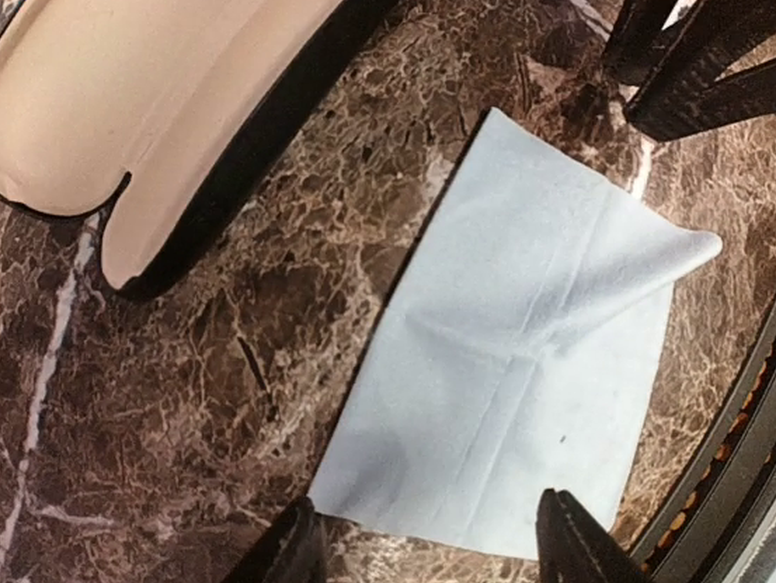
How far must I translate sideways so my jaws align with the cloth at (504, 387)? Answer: Right 2.2 cm.
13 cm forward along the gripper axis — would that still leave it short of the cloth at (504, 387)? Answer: No.
